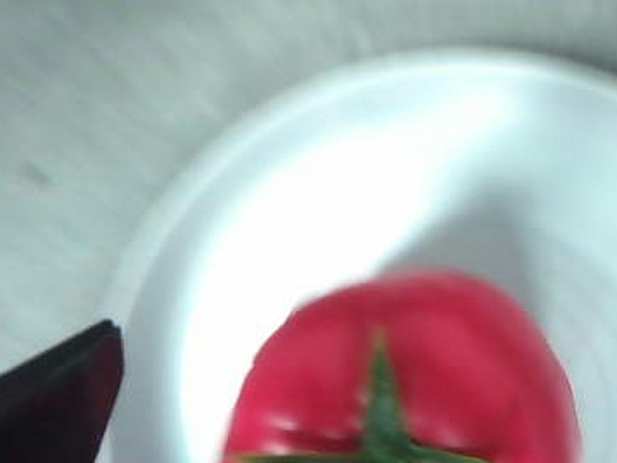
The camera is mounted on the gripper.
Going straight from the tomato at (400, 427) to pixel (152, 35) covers 0.134 metres.
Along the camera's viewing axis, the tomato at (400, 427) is 0.143 metres out.
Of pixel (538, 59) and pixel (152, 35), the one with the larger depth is pixel (152, 35).
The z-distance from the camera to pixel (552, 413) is 0.150 metres.
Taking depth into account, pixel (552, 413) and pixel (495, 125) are 0.072 metres apart.
